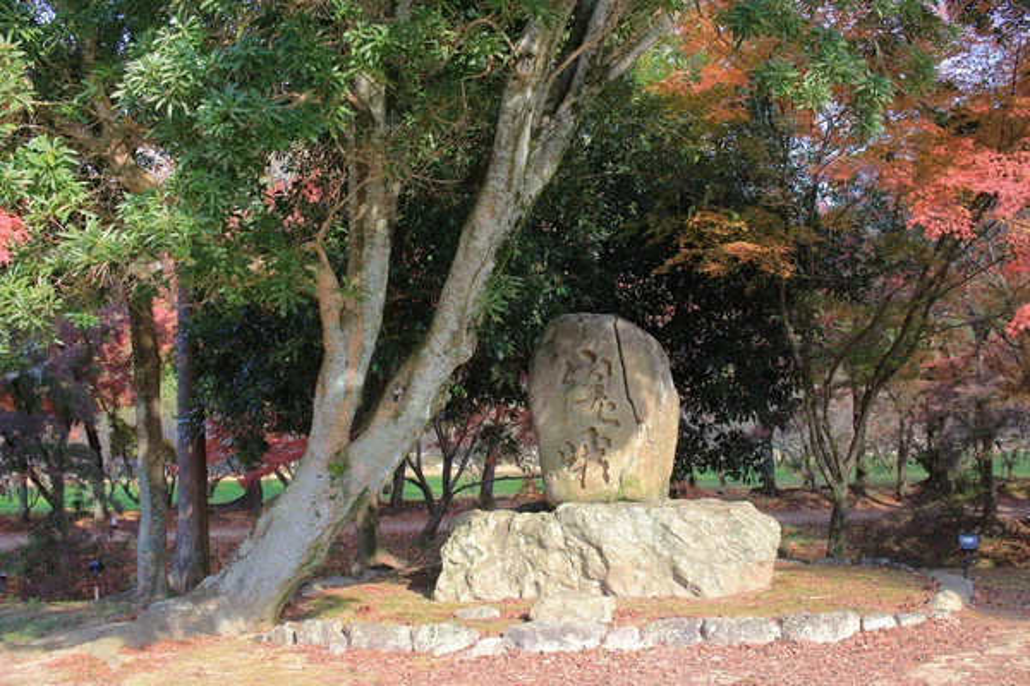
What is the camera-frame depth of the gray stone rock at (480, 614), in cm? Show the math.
Edge pixels: (454, 613), (500, 612)
True span parallel to the image plane ≈ 39.2 cm
Apparent span = √((500 - 454)² + (613 - 612)²) = 46 px
Focal length ≈ 990 px
Distance = focal length × true span / apparent span = 990 × 39.2 / 46 = 843.7 cm
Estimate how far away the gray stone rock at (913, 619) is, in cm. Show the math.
Edge pixels: (896, 621), (927, 617)
True span parallel to the image plane ≈ 23.7 cm
Apparent span = √((927 - 896)² + (621 - 617)²) = 31 px
Distance = focal length × true span / apparent span = 990 × 23.7 / 31 = 756.9 cm
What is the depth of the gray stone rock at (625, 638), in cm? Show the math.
Edge pixels: (601, 646), (643, 644)
True span parallel to the image plane ≈ 31.5 cm
Apparent span = √((643 - 601)² + (646 - 644)²) = 42 px
Distance = focal length × true span / apparent span = 990 × 31.5 / 42 = 742.5 cm
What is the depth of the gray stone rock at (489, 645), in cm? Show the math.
Edge pixels: (467, 652), (507, 647)
True span parallel to the image plane ≈ 28.9 cm
Apparent span = √((507 - 467)² + (652 - 647)²) = 40 px
Distance = focal length × true span / apparent span = 990 × 28.9 / 40 = 715.3 cm
